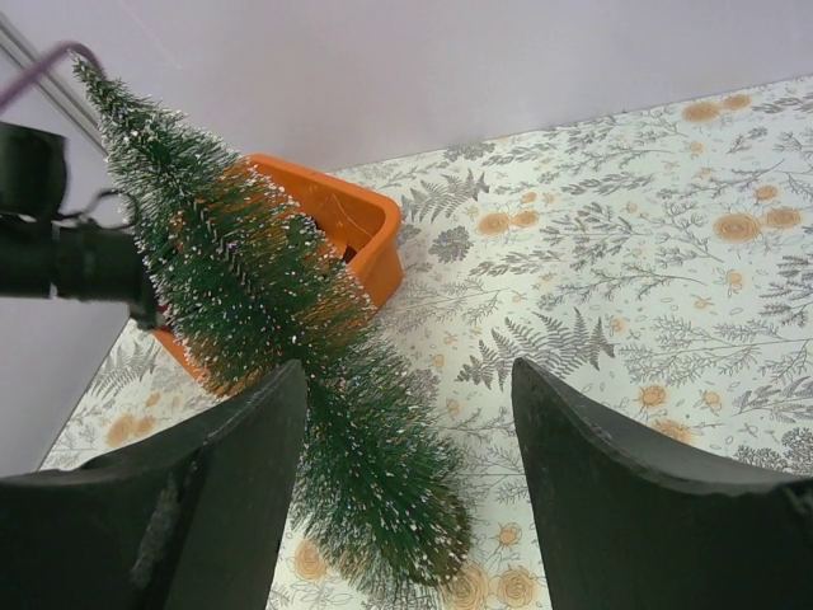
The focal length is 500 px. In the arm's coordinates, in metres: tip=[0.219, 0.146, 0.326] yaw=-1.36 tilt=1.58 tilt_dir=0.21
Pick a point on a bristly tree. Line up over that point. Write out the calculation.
Bristly tree: at (255, 291)
Spot straight below the gripper: (573, 586)
Error right in the image ≈ -0.093 m
Error up in the image ≈ 0.090 m
Image right, in the arm's axes = (cos(yaw), sin(yaw)) = (cos(-1.36), sin(-1.36)) = (0.209, -0.978)
Image up, in the arm's axes = (-sin(yaw), cos(yaw)) = (0.978, 0.209)
Move = error right × image right + error up × image up = -0.093 × (0.209, -0.978) + 0.090 × (0.978, 0.209) = (0.069, 0.110) m
Target = tip + move = (0.219, 0.146) + (0.069, 0.110) = (0.288, 0.256) m
Distance to move = √(0.069² + 0.110²) = 0.130 m
Lined up before moving (within 0.02 m)? 0.130 ≥ 0.02, so no
